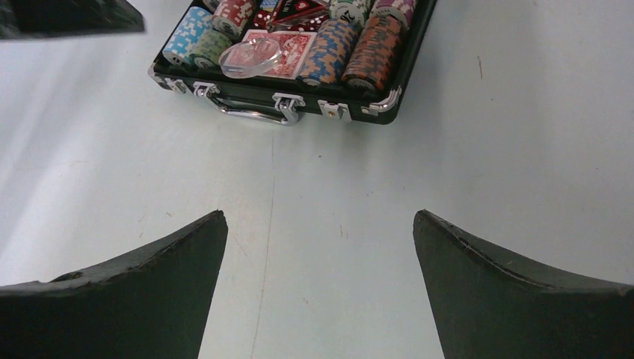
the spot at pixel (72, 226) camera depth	375 mm
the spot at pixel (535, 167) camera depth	244 mm
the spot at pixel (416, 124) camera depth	289 mm
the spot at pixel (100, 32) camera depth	208 mm
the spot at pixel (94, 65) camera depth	494 mm
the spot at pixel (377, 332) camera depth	235 mm
